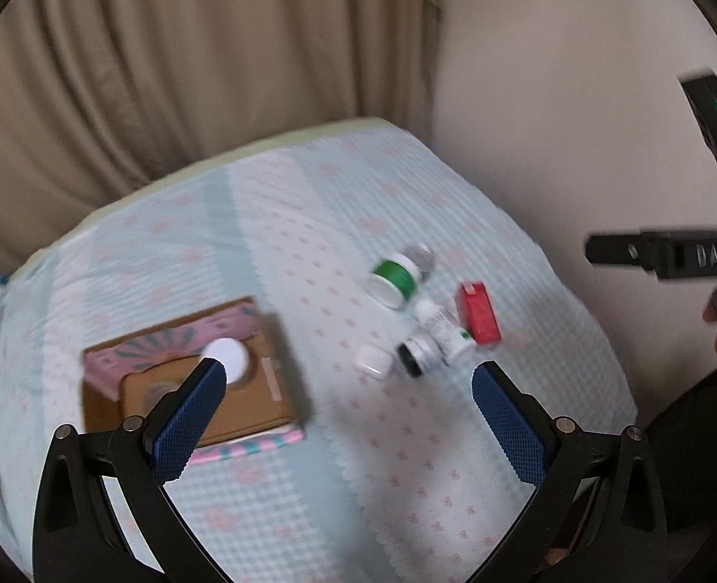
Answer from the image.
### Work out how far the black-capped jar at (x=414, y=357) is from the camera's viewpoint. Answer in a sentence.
The black-capped jar at (x=414, y=357) sits about 37.3 centimetres away.

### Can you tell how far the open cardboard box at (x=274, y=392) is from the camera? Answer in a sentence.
It's about 31.4 centimetres away.

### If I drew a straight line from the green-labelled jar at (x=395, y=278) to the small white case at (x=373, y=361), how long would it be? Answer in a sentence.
My estimate is 12.2 centimetres.

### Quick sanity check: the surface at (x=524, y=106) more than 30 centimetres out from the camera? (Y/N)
Y.

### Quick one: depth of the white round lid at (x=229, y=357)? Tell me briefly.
Roughly 37.0 centimetres from the viewpoint.

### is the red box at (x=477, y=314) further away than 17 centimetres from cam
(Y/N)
Y.

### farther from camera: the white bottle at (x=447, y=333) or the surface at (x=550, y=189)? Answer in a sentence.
It's the surface at (x=550, y=189).

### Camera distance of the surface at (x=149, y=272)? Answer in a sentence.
I'd estimate 49.1 centimetres.

